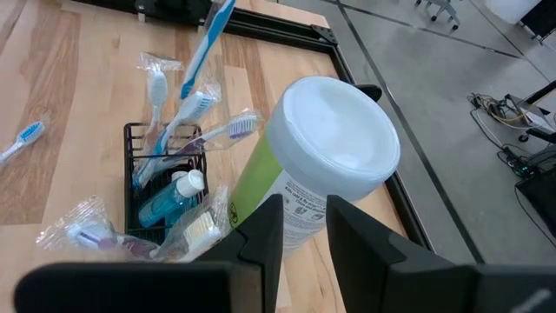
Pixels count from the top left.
**Question:** Does the small teal bottle at pixel (170,199) fit in 1 cm of space side to side? Reply YES or NO.
**Answer:** NO

